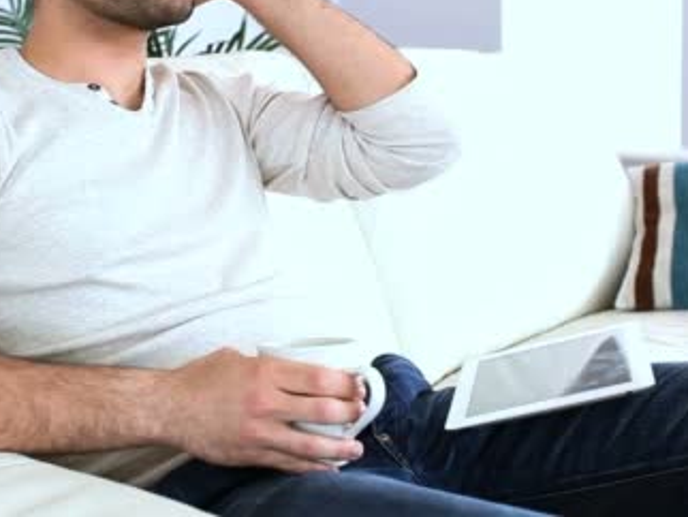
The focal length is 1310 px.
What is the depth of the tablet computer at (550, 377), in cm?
128.5
